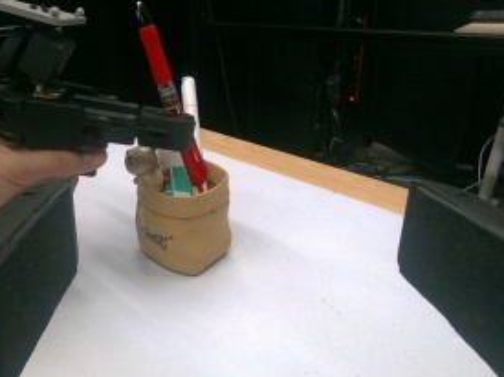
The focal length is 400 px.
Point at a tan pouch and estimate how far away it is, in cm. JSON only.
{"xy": [182, 224], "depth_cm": 31.0}
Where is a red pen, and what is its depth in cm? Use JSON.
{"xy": [149, 35], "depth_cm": 27.0}
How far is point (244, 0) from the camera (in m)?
1.44
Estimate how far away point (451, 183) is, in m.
1.69
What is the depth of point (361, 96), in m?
2.07
